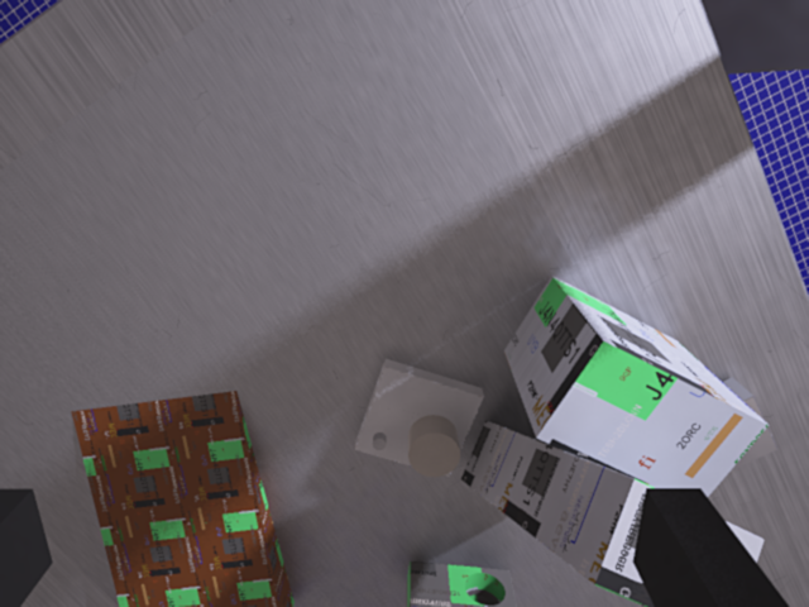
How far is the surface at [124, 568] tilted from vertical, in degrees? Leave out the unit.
80
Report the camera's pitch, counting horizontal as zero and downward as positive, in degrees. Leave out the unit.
70
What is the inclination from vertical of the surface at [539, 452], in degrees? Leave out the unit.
0
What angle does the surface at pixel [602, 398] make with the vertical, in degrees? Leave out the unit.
90
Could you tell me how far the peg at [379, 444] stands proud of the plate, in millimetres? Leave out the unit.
7
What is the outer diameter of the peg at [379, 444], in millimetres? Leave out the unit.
9
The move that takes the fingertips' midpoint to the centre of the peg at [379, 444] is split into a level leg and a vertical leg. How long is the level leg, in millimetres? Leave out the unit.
149
